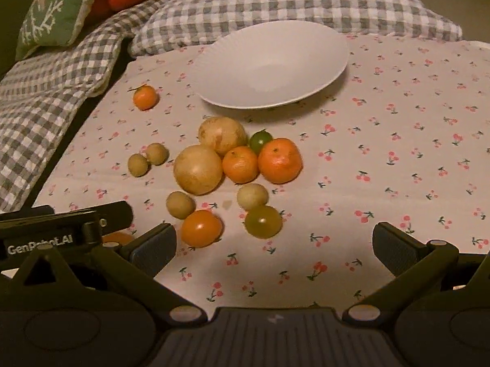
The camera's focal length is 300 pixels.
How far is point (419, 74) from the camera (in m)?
0.33
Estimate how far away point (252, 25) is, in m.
0.38
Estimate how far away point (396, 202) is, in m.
0.23
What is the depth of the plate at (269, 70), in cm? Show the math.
True size: about 17.6 cm
Opposite edges: (191, 78), (348, 52)
Apparent size = sqrt((348 - 191)^2 + (78 - 52)^2) = 159 px
Distance = focal length * true size / apparent size = 300 * 17.6 / 159 = 33.2 cm
